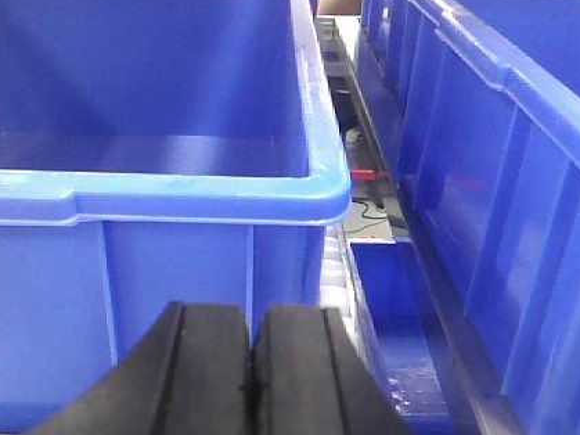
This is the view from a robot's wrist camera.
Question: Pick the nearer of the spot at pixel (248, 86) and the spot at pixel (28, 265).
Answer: spot at pixel (28, 265)

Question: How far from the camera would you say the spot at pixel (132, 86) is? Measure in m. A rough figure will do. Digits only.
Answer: 0.72

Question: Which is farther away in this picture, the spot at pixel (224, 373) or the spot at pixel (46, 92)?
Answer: spot at pixel (46, 92)

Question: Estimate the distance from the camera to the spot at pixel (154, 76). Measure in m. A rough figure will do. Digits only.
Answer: 0.71

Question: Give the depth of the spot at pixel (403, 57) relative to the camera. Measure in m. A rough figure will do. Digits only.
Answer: 0.74

